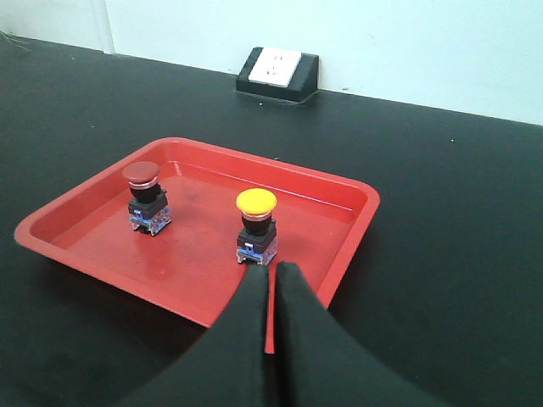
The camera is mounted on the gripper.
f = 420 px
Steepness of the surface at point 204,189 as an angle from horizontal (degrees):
2
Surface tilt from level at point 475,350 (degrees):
0
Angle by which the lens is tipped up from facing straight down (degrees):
54
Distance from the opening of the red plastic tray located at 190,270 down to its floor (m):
0.03
